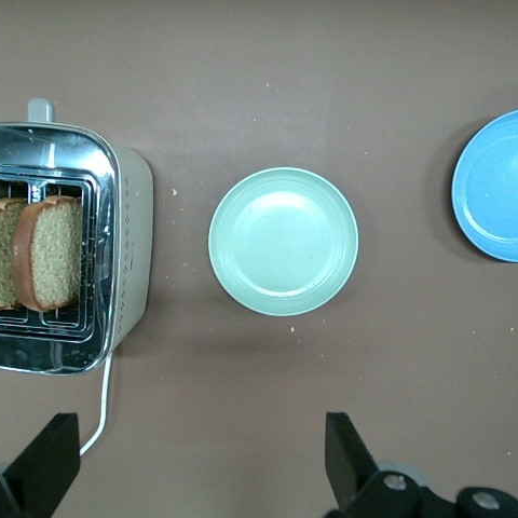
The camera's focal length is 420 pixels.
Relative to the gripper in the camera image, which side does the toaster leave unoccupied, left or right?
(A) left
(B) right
(B) right

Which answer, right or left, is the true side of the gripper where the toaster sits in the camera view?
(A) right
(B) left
(B) left

